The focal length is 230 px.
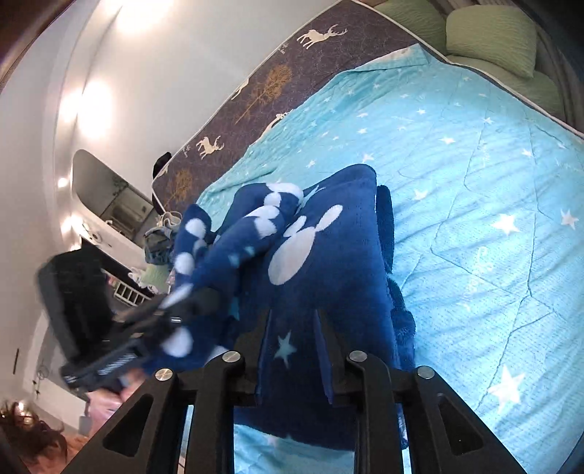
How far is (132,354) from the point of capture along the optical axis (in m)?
0.110

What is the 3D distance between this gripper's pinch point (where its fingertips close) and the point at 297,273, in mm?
43

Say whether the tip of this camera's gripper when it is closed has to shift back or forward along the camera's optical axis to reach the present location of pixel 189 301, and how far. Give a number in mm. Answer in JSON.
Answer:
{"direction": "forward", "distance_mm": 35}

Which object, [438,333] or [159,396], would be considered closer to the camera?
[159,396]

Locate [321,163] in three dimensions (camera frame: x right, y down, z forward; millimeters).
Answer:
(54, -174, 398)

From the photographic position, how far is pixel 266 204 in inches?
10.03

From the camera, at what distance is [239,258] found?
19.9 centimetres

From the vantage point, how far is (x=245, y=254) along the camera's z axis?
0.202m

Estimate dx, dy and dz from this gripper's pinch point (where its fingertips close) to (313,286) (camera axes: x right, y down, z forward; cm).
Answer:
(1.2, -1.6, 1.9)

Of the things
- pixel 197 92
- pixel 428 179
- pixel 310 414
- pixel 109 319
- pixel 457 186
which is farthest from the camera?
pixel 197 92

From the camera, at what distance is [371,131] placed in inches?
14.19

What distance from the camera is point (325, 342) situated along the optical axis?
0.088 metres

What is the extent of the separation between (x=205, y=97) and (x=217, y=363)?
152.8 centimetres

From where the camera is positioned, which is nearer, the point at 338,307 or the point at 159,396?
the point at 159,396

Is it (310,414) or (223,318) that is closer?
(310,414)

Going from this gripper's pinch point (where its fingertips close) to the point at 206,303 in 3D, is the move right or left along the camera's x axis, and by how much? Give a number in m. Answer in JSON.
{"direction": "left", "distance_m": 0.070}

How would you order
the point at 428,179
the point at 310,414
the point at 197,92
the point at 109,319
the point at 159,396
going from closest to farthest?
the point at 159,396, the point at 310,414, the point at 109,319, the point at 428,179, the point at 197,92

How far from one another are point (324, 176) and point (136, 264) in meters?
3.189

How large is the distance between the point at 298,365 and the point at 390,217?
0.152m

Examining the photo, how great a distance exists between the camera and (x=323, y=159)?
1.308ft

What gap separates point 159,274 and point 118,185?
8.913 ft

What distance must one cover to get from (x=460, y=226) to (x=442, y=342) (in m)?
0.100

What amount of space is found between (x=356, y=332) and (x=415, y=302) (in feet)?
0.224

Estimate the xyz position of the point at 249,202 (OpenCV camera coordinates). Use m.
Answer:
(-0.055, -0.067, 0.275)

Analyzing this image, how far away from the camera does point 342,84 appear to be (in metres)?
0.656

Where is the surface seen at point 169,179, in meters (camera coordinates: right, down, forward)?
(-0.872, -0.534, 1.351)

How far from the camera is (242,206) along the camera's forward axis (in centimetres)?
27.5
